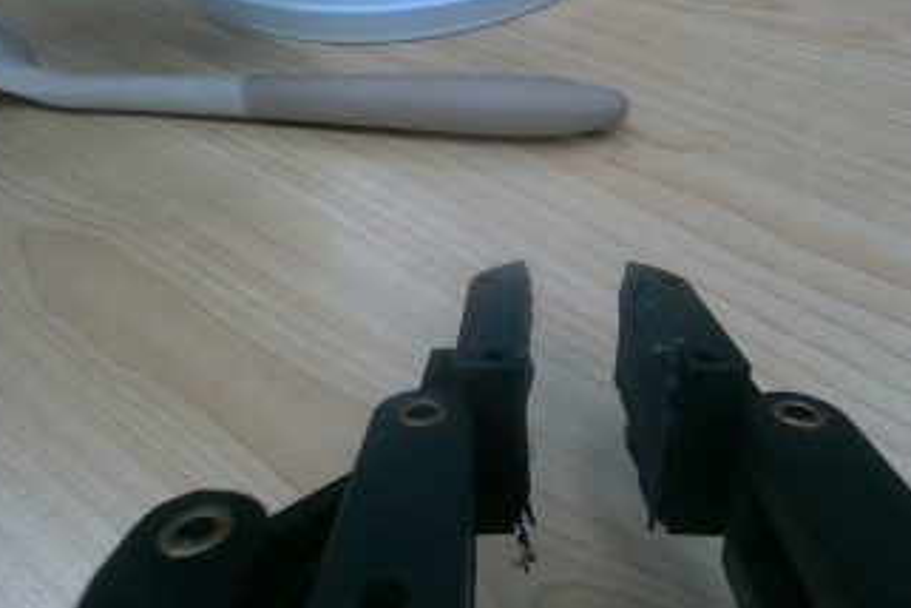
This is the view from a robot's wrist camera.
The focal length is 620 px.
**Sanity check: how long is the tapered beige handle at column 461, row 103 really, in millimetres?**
120

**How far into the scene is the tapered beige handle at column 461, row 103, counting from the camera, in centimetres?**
18.4

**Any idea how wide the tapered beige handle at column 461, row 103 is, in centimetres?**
1.6

